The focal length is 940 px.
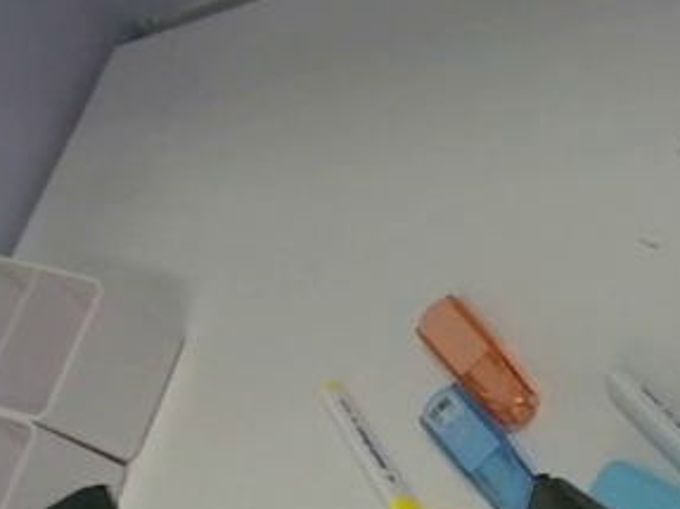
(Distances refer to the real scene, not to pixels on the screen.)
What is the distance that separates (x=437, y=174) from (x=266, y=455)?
7.17 inches

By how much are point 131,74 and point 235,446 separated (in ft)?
1.600

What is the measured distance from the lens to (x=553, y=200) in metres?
0.461

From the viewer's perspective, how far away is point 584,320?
0.409 metres

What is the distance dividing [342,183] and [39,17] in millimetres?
481

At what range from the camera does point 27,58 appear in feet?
3.013

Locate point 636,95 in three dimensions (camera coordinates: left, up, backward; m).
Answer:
(-0.143, 0.075, -0.462)

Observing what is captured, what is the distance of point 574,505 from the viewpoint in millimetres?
123

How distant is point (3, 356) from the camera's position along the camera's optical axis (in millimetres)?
572

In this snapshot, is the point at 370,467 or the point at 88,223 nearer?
the point at 370,467

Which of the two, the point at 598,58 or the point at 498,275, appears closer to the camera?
the point at 498,275

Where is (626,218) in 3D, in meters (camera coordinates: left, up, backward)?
(-0.129, 0.015, -0.425)

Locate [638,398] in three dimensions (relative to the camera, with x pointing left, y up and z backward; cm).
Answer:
(-11.9, -5.8, -36.6)

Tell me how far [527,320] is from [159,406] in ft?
0.876

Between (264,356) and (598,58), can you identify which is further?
(264,356)

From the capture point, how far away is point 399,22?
0.639m

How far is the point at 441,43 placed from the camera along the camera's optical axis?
1.948 feet

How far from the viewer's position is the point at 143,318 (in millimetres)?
588

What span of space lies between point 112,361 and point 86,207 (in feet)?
0.930

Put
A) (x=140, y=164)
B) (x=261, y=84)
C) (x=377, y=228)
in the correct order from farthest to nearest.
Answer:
(x=140, y=164) > (x=261, y=84) > (x=377, y=228)

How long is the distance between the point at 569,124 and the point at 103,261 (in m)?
0.411

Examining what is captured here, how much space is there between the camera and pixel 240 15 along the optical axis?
81.0 cm

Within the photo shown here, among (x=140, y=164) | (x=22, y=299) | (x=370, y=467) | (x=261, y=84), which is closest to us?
(x=370, y=467)
